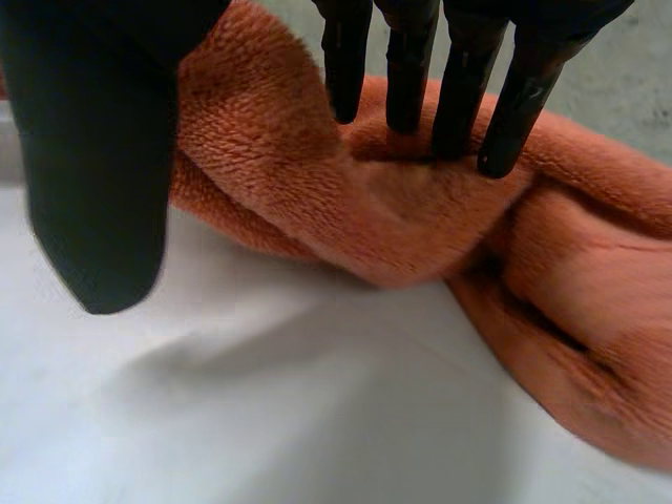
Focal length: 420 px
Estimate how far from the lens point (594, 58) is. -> 531 mm
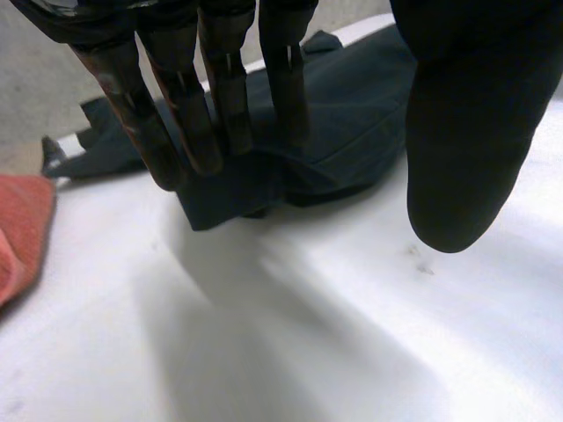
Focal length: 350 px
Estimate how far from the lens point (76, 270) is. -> 268 mm
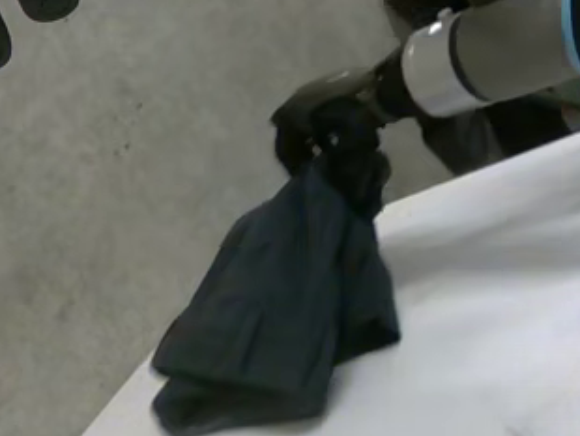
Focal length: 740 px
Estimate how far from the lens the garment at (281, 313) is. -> 550 mm
